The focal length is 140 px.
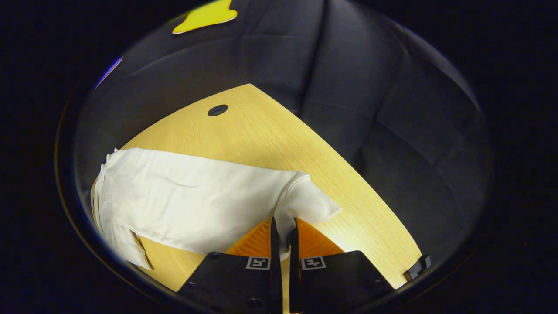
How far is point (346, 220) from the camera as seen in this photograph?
0.133 metres

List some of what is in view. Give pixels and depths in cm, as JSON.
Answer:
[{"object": "sleeve cuff", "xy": [305, 203], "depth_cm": 14.1}]

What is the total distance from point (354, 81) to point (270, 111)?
275 mm

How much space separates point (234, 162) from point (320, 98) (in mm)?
356

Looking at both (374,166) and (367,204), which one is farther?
(374,166)

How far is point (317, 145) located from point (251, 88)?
0.296 meters

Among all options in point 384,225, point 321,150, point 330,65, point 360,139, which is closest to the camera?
point 384,225

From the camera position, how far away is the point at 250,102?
300 mm

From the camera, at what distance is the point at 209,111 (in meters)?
0.290

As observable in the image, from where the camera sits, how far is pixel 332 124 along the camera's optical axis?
43.9cm

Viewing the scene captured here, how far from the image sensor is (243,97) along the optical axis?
319 mm

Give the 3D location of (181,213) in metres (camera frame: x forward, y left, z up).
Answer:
(0.134, 0.128, -0.078)

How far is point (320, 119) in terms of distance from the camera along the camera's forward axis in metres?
0.443

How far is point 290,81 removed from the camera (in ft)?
1.308

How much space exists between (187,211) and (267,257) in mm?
132

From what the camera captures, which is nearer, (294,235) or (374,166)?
(294,235)

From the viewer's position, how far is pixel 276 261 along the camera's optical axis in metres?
0.063

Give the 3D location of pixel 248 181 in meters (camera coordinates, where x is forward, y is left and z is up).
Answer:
(0.165, 0.038, -0.029)
